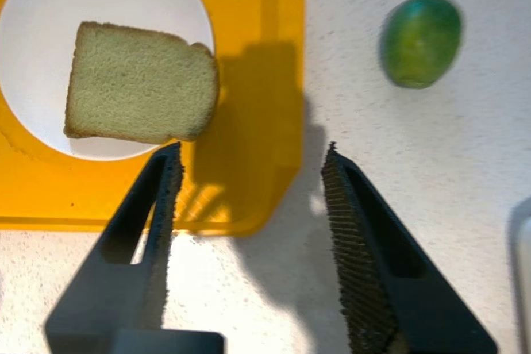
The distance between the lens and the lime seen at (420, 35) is 0.317 meters.
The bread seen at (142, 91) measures 0.134 meters across.
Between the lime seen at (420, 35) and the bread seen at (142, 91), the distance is 0.247 meters.
